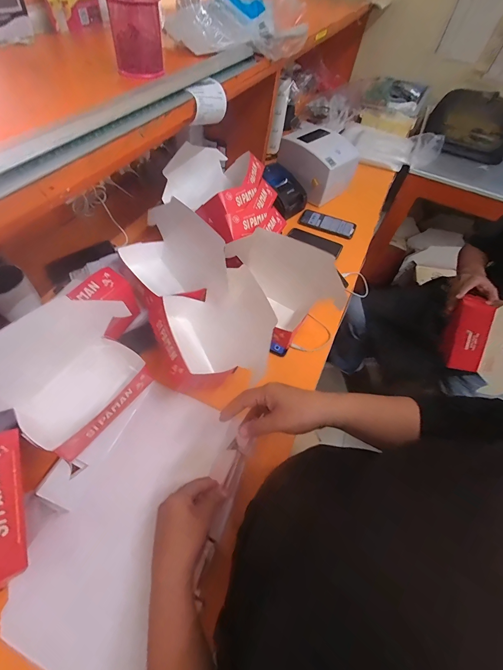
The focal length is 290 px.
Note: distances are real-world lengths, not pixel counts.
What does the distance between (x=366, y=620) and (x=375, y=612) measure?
0.61 inches

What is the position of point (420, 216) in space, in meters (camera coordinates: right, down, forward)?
(0.816, -0.594, 1.429)

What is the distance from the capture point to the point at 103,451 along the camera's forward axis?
1.687ft

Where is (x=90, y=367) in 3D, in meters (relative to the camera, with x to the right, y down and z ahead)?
(-0.293, 0.053, 0.523)

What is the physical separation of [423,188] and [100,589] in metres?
1.537

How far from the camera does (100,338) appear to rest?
1.683 feet

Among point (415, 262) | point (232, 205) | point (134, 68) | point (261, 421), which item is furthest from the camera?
point (415, 262)

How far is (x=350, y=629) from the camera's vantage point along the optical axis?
1.339ft

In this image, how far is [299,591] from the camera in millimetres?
423

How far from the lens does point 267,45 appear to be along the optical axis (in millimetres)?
567

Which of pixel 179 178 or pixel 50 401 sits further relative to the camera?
pixel 179 178

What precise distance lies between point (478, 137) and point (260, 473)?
153.1 centimetres

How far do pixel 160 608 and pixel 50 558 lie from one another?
0.663 ft

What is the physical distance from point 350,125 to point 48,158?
140.4cm

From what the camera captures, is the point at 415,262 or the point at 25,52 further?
the point at 415,262

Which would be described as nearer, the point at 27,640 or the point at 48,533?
the point at 27,640

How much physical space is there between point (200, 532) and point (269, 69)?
0.905 metres

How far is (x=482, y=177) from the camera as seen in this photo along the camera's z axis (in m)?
1.294

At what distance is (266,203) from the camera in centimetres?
68.7

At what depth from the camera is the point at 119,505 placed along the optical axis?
503 mm

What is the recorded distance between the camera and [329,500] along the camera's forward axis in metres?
0.496

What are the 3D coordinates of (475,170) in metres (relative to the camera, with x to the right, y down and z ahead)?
(0.972, -0.733, 1.271)

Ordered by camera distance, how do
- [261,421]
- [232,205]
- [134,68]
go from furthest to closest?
[232,205]
[134,68]
[261,421]
